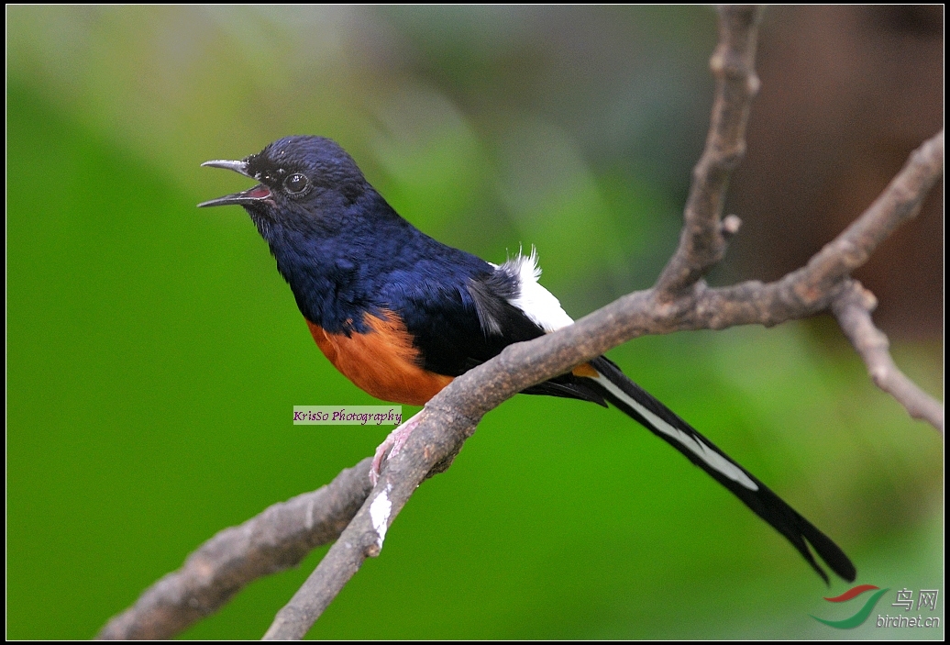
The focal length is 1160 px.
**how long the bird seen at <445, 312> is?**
21.8 cm.

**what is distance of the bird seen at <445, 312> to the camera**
32.8 cm.

